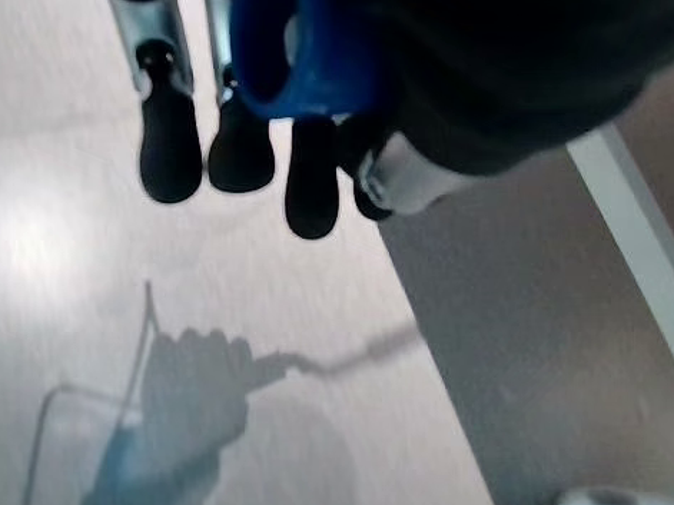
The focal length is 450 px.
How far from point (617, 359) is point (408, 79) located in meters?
0.594

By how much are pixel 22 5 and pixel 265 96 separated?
17.80 inches

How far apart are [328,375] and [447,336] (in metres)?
0.140

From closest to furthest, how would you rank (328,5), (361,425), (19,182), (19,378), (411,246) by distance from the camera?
1. (328,5)
2. (19,378)
3. (19,182)
4. (361,425)
5. (411,246)

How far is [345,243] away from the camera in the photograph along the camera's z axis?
1.482 feet

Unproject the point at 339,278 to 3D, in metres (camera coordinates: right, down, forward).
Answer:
(0.002, 0.024, 0.438)

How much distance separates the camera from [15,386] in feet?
0.971

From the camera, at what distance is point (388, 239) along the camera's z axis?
0.476 meters

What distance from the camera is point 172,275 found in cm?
36.8

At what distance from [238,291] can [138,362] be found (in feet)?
0.324

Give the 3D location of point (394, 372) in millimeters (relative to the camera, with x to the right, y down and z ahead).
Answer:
(53, 113, 432)

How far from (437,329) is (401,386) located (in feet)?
0.240

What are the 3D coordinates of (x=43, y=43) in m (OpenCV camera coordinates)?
(-0.268, -0.191, 0.384)

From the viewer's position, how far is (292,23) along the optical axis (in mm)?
87

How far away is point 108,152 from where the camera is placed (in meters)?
0.377

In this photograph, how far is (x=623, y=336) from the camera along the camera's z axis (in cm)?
57.1

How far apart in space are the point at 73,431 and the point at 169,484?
7.8cm

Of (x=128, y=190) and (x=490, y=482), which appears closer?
(x=128, y=190)

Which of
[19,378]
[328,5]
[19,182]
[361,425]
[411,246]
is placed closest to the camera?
[328,5]

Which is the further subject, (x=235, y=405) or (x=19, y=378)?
(x=235, y=405)

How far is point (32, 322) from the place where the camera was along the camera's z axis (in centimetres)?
31.2

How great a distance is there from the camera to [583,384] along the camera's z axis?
527 mm
